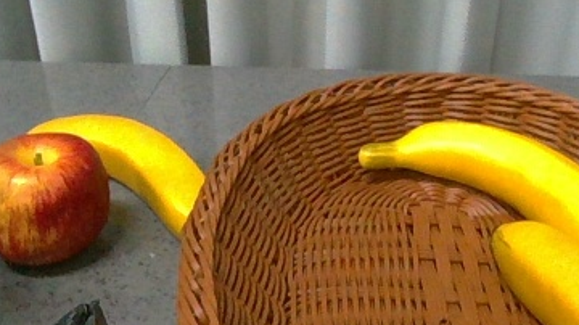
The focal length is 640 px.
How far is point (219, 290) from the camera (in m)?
0.263
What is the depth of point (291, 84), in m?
0.598
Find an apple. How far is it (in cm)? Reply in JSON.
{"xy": [42, 184], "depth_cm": 33.2}
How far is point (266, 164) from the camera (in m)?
0.362
